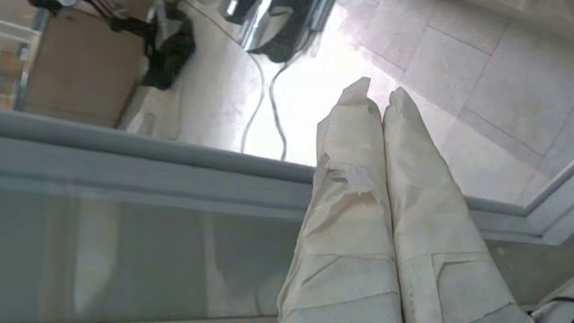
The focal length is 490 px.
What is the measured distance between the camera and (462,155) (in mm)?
1521

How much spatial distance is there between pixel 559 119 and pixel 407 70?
65.8 cm

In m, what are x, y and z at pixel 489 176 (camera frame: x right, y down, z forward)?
(0.609, 0.044, 1.419)

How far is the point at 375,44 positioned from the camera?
1.979 meters

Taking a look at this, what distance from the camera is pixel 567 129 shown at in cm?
121.7

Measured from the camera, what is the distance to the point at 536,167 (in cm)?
128.4

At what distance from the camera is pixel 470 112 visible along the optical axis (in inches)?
59.39

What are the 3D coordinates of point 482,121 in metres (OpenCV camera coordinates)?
(0.606, -0.125, 1.462)

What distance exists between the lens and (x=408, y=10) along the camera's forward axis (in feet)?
5.959

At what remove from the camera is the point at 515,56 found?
1385mm

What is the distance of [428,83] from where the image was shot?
168.7cm

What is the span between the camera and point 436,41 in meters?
1.669

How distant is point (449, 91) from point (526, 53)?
29.5 cm

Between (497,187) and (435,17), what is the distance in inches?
26.40

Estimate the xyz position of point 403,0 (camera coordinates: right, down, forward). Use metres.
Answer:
(0.450, -0.627, 1.849)
